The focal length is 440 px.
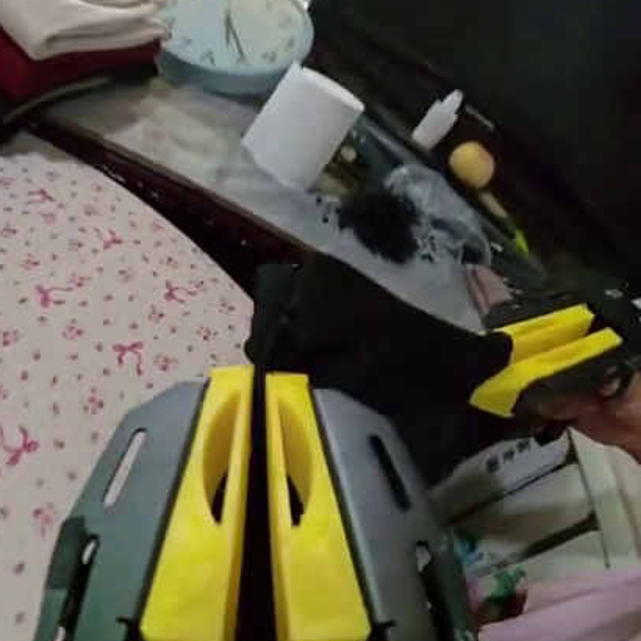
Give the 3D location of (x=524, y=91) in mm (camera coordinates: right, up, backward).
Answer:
(471, 523, -894)

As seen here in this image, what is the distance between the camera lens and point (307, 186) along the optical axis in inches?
29.68

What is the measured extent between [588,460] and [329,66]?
1.073 m

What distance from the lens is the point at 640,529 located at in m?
0.641

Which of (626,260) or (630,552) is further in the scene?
(626,260)

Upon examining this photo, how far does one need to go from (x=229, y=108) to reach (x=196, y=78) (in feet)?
0.324

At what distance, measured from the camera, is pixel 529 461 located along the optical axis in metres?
0.900

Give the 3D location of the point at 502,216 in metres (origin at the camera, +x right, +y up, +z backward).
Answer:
(0.413, 0.239, -0.956)

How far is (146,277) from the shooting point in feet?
1.517

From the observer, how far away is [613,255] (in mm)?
935

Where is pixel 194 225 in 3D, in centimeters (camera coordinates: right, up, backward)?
(-17.1, 13.5, -59.2)

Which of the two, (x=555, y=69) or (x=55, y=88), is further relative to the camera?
(x=555, y=69)

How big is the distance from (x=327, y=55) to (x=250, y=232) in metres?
0.702

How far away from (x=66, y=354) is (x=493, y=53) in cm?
104.7

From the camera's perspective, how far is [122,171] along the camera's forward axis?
1.836 feet

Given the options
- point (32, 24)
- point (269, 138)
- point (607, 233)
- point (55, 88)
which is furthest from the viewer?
point (607, 233)

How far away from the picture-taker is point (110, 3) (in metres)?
0.489

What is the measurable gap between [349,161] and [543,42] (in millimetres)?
542

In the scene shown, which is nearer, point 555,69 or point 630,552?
point 630,552

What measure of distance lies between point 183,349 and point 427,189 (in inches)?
24.25

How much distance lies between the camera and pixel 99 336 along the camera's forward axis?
1.242ft

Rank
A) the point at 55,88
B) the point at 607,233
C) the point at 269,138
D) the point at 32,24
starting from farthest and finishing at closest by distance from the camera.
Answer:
the point at 607,233
the point at 269,138
the point at 55,88
the point at 32,24

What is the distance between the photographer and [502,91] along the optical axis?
0.913m
